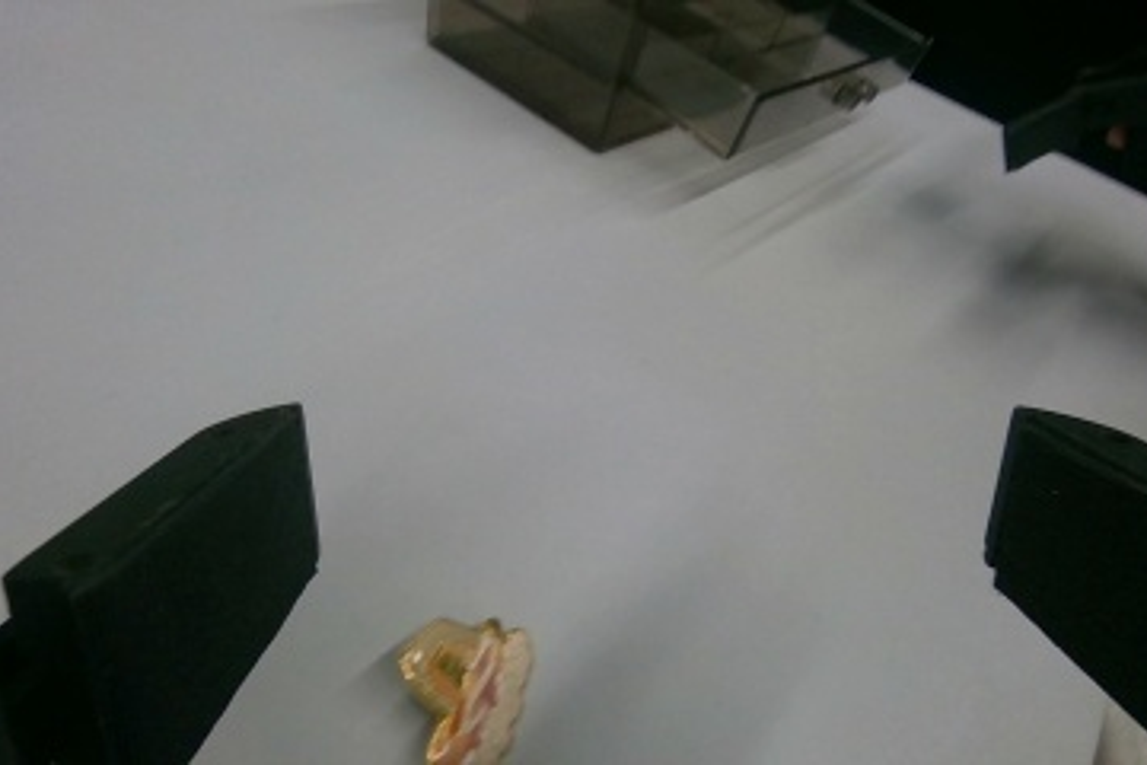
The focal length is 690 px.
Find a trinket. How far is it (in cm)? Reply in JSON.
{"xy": [473, 690], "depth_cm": 15.6}
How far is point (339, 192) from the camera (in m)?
0.280
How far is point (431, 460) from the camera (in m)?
0.207
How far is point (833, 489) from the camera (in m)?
0.237
